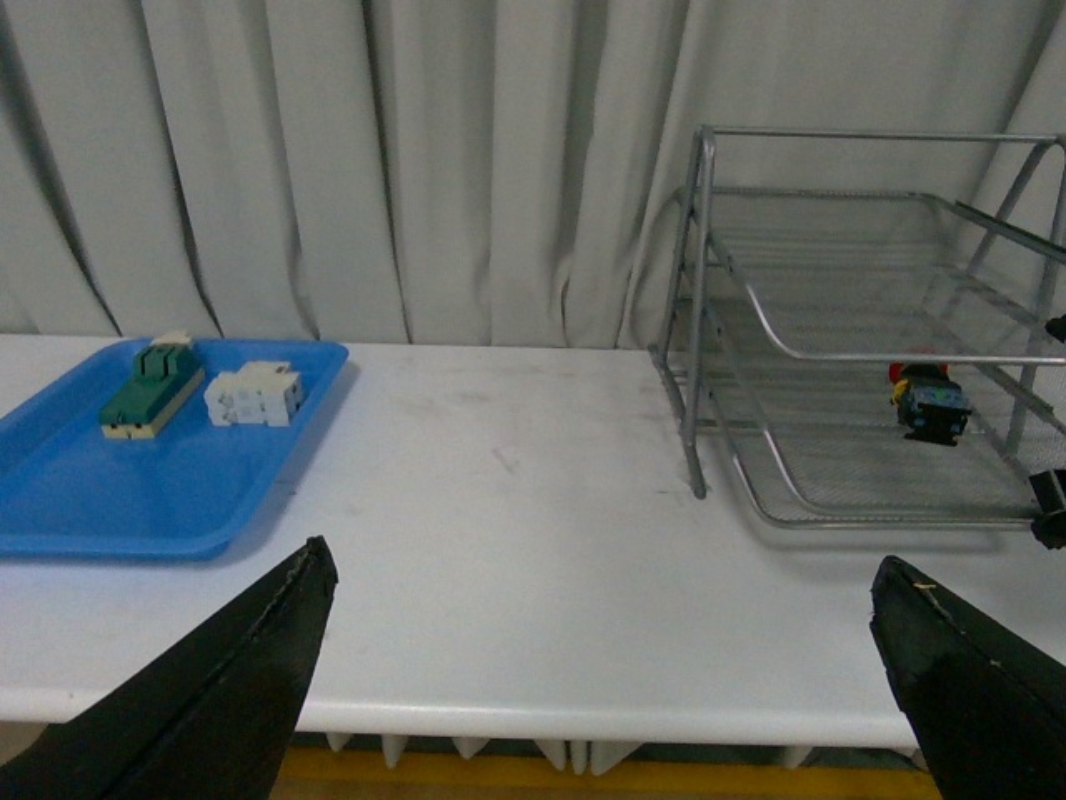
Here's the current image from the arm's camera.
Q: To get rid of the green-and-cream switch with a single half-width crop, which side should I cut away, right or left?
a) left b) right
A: a
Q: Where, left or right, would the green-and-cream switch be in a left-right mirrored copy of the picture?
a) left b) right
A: b
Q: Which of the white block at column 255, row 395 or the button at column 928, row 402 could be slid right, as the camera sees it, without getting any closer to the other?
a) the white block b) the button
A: b
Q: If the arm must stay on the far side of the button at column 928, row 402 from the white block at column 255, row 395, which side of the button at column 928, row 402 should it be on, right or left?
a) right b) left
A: a
